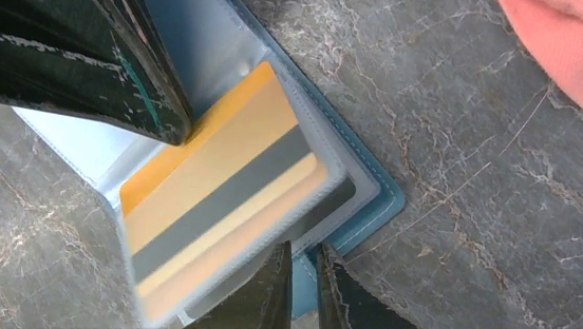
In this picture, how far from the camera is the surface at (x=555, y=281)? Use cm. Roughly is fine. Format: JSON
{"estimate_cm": 15}
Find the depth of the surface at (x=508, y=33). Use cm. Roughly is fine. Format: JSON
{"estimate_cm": 15}
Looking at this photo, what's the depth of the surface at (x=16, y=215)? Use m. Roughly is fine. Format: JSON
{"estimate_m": 0.22}
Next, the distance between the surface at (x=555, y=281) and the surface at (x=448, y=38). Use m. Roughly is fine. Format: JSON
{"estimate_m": 0.09}
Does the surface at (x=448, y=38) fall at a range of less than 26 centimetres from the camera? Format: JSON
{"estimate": true}
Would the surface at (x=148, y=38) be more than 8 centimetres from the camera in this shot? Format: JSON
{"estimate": true}
